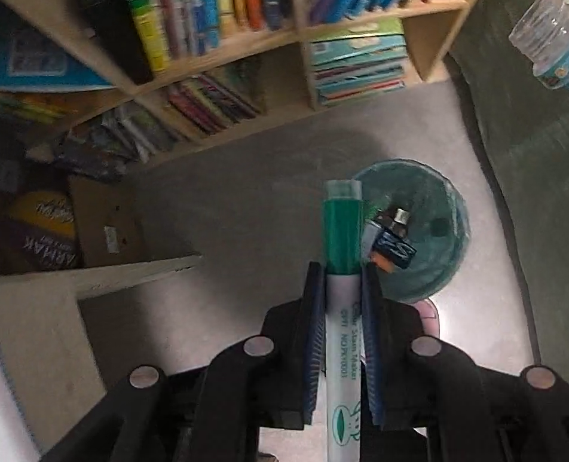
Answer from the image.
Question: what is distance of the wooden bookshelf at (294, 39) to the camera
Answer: 50.6 cm

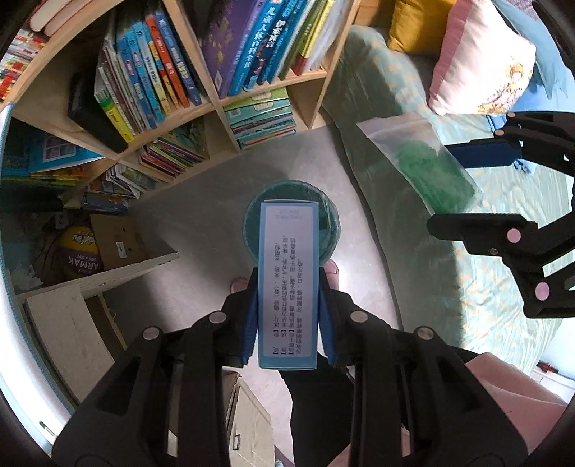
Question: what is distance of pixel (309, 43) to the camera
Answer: 33.4 cm

